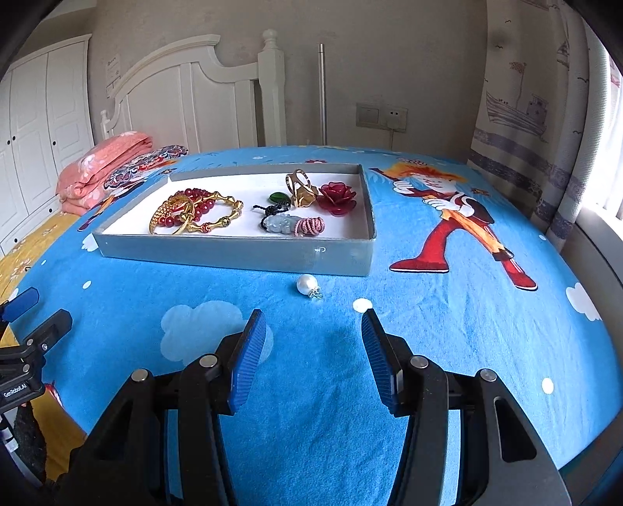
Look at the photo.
Between the spot at pixel (467, 109) and the spot at pixel (198, 224), the one closer to the camera is the spot at pixel (198, 224).
Between the spot at pixel (188, 369) and the spot at pixel (447, 362), the distance is 5.1in.
The camera depth at the spot at pixel (483, 243) is 7.9in.
The spot at pixel (188, 369) lies at roughly 2.7in from the camera.
